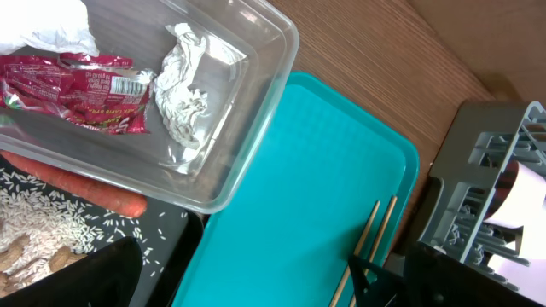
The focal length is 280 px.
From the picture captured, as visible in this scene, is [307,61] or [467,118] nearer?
[307,61]

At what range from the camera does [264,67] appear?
0.987ft

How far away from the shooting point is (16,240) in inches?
9.98

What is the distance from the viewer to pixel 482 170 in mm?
433

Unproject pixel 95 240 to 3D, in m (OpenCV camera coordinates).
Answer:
(-0.186, 0.090, 0.287)

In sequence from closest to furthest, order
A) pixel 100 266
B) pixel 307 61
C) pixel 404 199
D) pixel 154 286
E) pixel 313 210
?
1. pixel 100 266
2. pixel 154 286
3. pixel 307 61
4. pixel 313 210
5. pixel 404 199

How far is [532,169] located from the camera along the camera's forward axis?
474 mm

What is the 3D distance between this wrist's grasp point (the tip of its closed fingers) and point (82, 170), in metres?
0.167

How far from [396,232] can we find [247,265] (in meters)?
0.273

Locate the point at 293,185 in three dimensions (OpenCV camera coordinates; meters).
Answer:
(0.026, 0.043, 0.382)

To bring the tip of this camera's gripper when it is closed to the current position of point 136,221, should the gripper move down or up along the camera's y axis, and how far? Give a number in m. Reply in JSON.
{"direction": "down", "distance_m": 0.040}

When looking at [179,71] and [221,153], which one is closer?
[179,71]

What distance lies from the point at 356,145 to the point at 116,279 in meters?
0.382

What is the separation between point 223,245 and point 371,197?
0.243m

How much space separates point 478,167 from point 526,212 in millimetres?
105

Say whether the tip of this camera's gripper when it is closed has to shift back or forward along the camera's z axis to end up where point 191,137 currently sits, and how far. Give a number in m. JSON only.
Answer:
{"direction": "forward", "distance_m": 0.202}

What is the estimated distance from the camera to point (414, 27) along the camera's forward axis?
44.7 cm

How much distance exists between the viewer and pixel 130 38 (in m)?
0.282

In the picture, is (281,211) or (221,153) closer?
(221,153)

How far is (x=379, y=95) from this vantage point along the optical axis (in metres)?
0.431

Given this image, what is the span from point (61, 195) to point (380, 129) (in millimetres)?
410

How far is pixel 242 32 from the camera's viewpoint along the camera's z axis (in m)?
0.304

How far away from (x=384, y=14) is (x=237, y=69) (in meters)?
0.254

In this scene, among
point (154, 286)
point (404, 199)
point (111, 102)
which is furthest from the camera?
point (404, 199)

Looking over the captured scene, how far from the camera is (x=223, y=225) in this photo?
34.6cm

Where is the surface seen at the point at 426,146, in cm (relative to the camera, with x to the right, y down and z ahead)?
(27.3, -1.4, 49.1)

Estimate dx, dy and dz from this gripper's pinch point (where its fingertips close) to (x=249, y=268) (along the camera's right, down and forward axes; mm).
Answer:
(-31, 118, 272)
